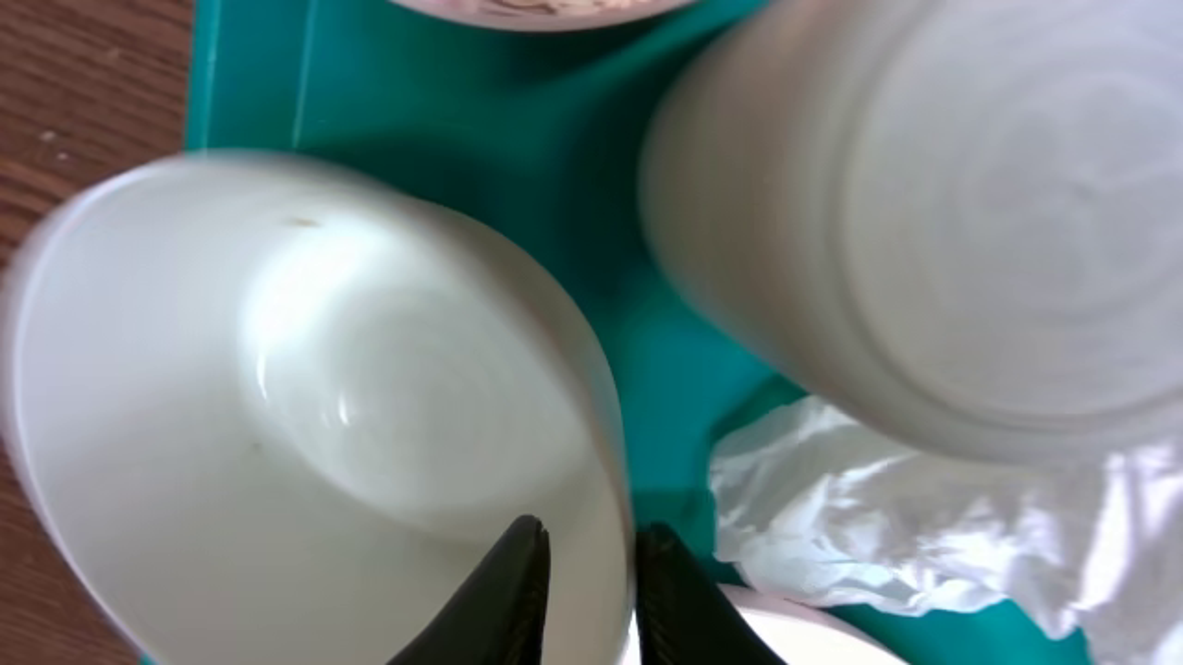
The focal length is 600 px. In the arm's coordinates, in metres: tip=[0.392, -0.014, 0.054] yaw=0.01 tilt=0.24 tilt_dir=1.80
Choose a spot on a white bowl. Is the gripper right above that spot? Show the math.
White bowl: at (309, 394)
Spot straight below the gripper: (597, 460)
Gap right in the image: about -0.064 m
Gap up in the image: about 0.011 m
Image right, in the arm's axes = (cos(yaw), sin(yaw)) = (cos(0.01), sin(0.01)) = (1.000, 0.010)
Image up, in the arm's axes = (-sin(yaw), cos(yaw)) = (-0.010, 1.000)
Move = gap right * image right + gap up * image up = -0.064 * (1.000, 0.010) + 0.011 * (-0.010, 1.000) = (-0.064, 0.010) m
Goal = tip + move = (0.392, -0.014) + (-0.064, 0.010) = (0.328, -0.004) m
Distance to move = sqrt((-0.064)^2 + 0.010^2) = 0.065 m
Lined up (within 0.02 m)? 0.065 >= 0.02, so no
